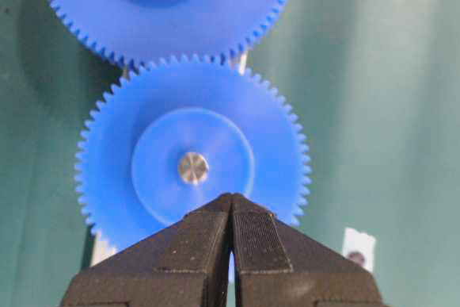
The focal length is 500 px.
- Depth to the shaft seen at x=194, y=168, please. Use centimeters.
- The camera is 20.3 centimeters from the shaft seen at x=194, y=168.
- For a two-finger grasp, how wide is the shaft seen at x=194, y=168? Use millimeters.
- Something like 12 millimeters.
